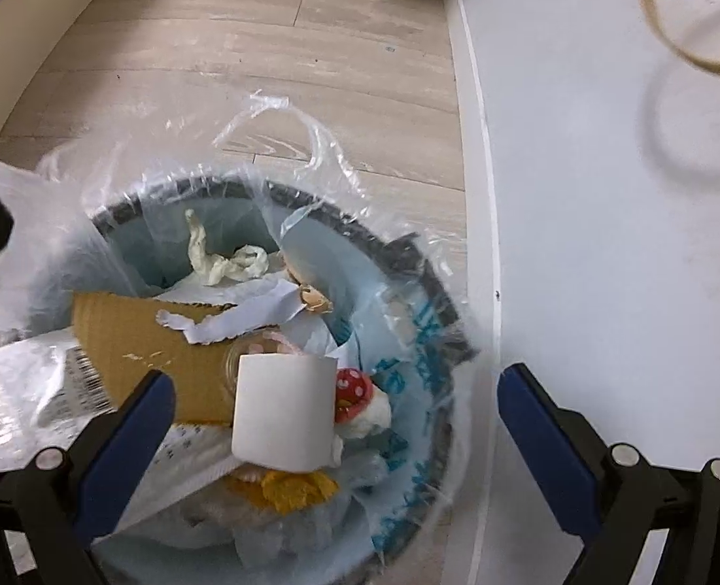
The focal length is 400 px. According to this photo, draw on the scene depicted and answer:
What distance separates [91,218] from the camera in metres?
0.17

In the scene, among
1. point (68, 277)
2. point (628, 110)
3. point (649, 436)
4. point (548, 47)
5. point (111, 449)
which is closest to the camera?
point (111, 449)

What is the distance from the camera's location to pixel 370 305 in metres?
0.23

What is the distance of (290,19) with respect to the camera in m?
0.67

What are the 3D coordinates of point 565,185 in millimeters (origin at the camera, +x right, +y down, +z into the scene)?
(234, -117, 399)

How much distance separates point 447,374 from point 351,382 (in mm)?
55

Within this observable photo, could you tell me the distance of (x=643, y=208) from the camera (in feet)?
0.92

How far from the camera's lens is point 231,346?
0.620 feet

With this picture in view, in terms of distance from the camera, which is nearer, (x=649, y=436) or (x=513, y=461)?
(x=649, y=436)

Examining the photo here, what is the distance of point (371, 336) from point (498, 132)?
18.76 inches

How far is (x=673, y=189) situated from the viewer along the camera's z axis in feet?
0.79

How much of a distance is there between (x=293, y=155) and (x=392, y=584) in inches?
25.17

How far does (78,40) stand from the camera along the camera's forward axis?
0.56m

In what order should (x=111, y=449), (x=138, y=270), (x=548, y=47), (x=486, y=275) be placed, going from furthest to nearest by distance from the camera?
1. (x=486, y=275)
2. (x=548, y=47)
3. (x=138, y=270)
4. (x=111, y=449)

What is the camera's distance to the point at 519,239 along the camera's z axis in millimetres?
491

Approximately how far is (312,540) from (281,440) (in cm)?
7.1

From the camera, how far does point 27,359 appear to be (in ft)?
0.43

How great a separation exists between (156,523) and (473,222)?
1.908ft

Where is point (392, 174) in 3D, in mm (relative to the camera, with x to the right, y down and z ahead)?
(53, -184, 609)

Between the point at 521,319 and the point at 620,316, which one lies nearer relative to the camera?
the point at 620,316

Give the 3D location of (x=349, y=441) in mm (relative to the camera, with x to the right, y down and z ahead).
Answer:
(-5, 85, 216)

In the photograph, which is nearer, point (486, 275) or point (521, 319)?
point (521, 319)

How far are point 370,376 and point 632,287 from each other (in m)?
0.24
